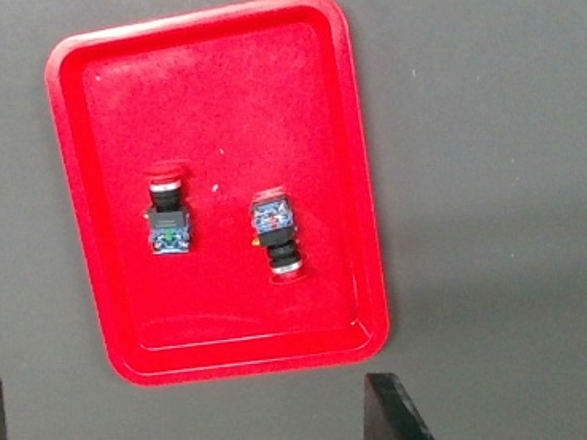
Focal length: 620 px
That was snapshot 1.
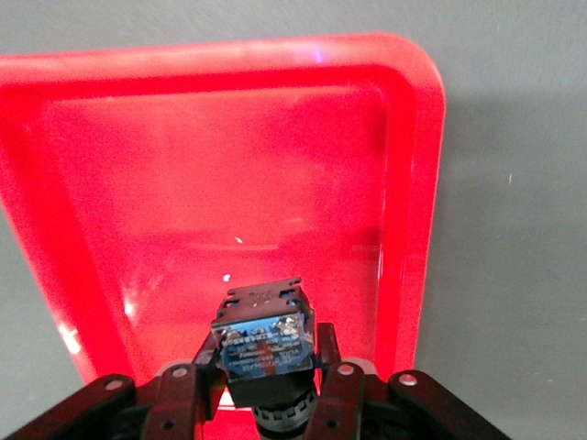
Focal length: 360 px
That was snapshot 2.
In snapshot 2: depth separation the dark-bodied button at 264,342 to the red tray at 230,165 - 0.097 m
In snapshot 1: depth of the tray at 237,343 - 0.603 m
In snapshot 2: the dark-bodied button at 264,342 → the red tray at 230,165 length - 0.131 m
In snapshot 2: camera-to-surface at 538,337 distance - 0.273 m
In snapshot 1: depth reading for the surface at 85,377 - 0.616 m
